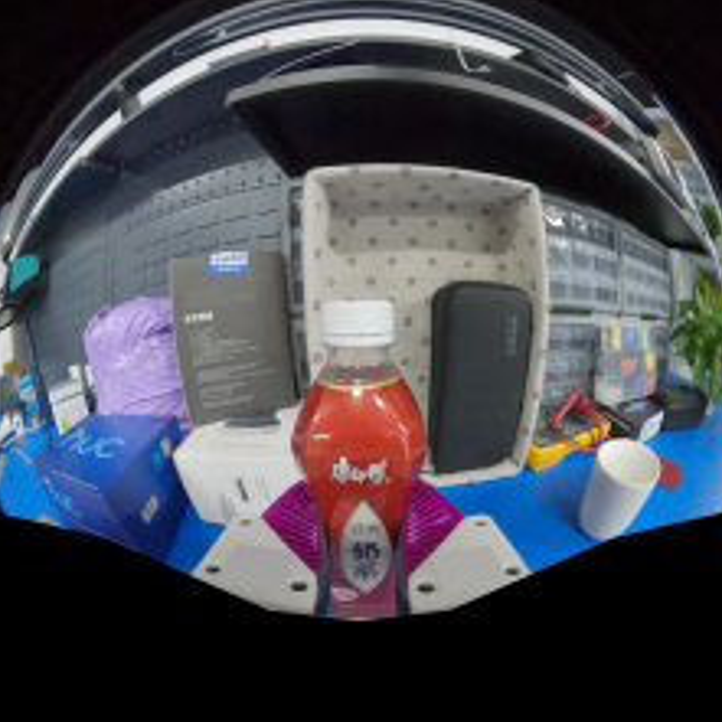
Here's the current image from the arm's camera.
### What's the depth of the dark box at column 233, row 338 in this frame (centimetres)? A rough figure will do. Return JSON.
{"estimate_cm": 30}

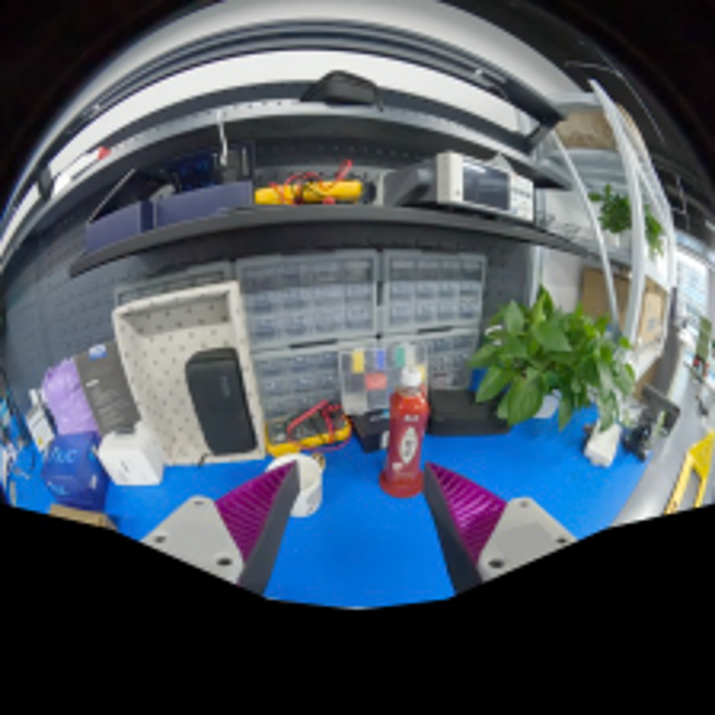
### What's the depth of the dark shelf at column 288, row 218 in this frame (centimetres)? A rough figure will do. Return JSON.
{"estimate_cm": 35}

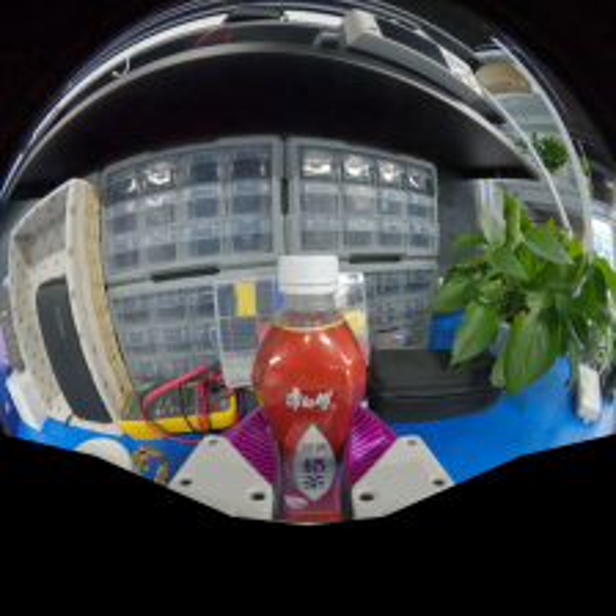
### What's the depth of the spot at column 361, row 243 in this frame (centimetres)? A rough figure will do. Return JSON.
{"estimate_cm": 35}

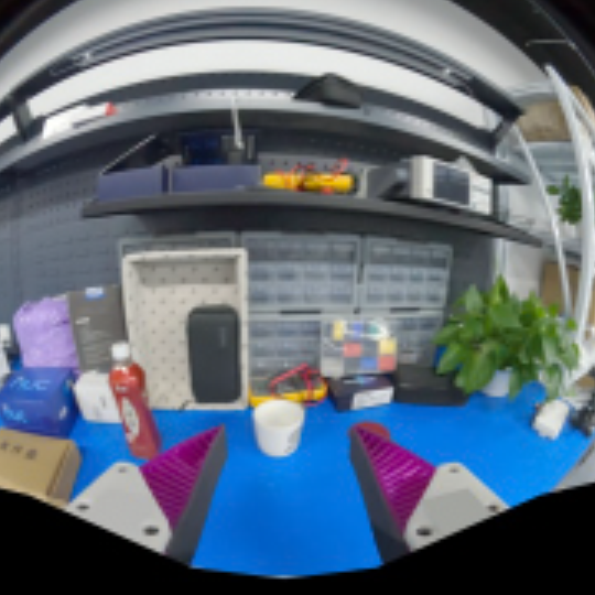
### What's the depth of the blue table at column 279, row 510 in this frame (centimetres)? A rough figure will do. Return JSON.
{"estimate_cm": 35}

